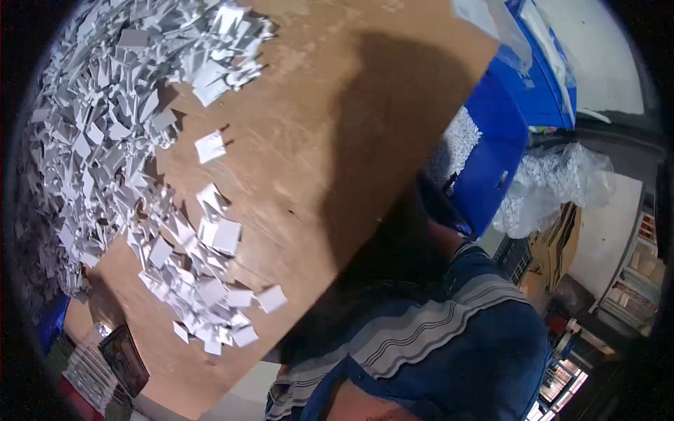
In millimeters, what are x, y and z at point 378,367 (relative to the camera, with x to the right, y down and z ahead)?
(46, 197, 216)

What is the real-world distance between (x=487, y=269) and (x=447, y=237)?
21.4 centimetres

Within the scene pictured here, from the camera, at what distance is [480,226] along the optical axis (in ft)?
2.38

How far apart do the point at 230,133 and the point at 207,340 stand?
242mm

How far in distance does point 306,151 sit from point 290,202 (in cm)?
5.1

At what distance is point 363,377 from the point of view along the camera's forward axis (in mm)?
216

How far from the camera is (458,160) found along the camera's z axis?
899mm

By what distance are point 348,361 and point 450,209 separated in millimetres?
752

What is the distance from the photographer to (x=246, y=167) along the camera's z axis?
186 millimetres

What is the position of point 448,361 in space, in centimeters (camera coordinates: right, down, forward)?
(12.8, 18.1, 18.7)

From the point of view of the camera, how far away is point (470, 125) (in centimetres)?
87.8

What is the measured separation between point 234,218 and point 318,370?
0.26 metres

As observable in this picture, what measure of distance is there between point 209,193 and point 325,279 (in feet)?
0.50

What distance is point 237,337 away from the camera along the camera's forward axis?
21.2 cm

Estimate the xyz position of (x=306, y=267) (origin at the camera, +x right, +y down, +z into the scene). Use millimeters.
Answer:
(-38, 61, 223)

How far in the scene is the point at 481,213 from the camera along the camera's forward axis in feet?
2.45

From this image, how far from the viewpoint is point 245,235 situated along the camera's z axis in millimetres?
199

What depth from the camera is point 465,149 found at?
0.91m

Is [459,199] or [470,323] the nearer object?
[470,323]
